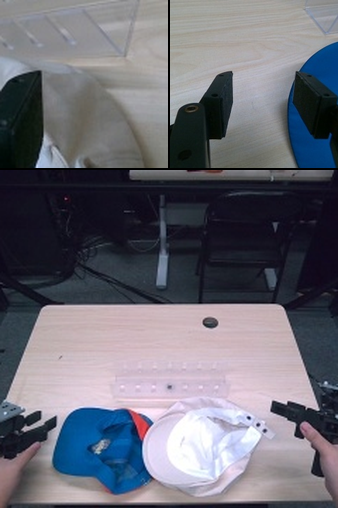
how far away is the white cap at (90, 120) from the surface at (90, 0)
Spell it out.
Sixteen centimetres.

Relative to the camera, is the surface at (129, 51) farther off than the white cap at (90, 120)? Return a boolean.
True

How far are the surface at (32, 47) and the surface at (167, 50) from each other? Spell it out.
Thirteen centimetres.

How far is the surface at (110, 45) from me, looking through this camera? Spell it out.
Twenty-seven centimetres.

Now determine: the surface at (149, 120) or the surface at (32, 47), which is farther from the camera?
The surface at (32, 47).

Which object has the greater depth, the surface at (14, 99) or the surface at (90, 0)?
The surface at (90, 0).

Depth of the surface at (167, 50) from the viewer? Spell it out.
Twenty-six centimetres.

